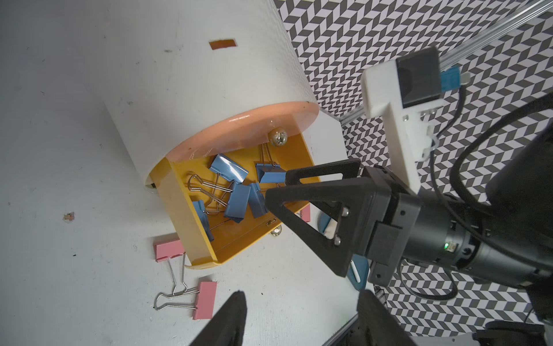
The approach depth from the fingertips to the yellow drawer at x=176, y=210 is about 11.7 centimeters.
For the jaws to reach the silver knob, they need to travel 1.7 centimeters left, 3.1 centimeters up and 16.8 centimeters forward.
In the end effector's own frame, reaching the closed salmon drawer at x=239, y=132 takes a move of 5.1 centimeters left, 4.7 centimeters up and 12.5 centimeters forward.
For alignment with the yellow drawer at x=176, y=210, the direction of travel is left.
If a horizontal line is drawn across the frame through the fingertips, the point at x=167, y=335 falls below it.
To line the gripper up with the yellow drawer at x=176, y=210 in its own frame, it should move 13.0 centimeters left and 3.1 centimeters down.
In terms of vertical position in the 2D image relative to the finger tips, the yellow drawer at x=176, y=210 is further up.
